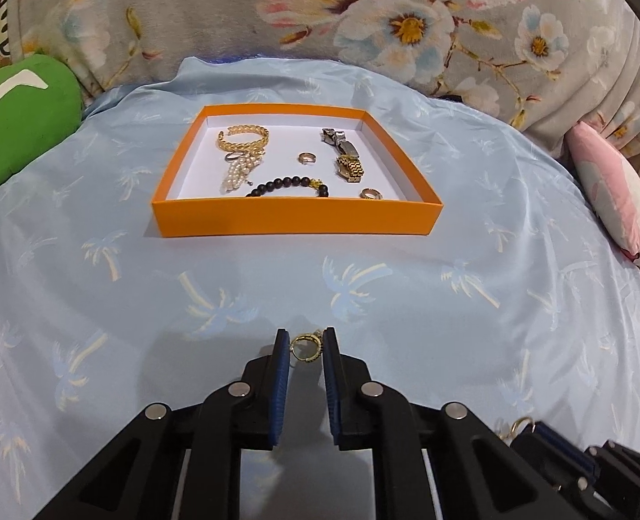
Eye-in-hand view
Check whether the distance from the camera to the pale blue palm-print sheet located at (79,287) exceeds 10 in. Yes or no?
no

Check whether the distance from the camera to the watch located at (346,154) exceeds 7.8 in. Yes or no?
yes

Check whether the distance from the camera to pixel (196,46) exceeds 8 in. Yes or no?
yes

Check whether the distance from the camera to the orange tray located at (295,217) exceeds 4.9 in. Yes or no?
yes

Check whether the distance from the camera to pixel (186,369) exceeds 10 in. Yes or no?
no

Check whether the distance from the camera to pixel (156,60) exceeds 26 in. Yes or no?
no

